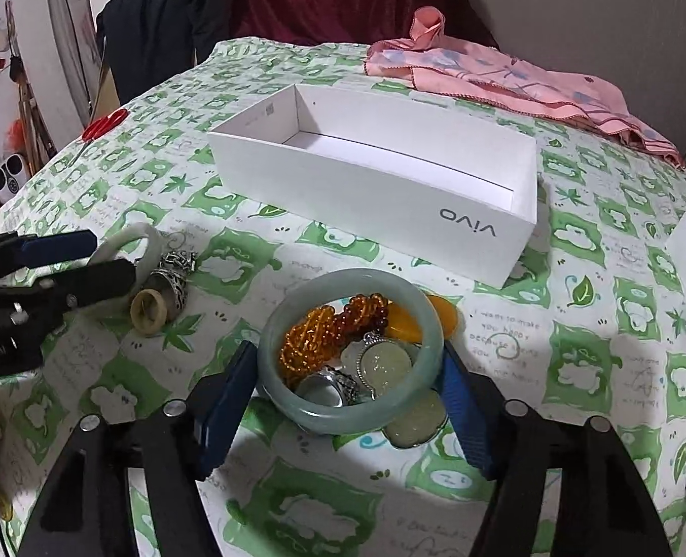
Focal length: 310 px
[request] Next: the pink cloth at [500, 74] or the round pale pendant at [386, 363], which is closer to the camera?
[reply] The round pale pendant.
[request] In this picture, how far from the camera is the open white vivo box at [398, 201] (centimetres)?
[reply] 13.5 centimetres.
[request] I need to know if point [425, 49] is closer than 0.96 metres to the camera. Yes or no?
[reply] Yes.
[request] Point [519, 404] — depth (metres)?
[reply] 0.071 metres.
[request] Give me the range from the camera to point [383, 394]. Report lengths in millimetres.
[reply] 94 millimetres.
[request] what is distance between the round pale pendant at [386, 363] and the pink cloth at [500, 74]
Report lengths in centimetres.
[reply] 43.6 centimetres.
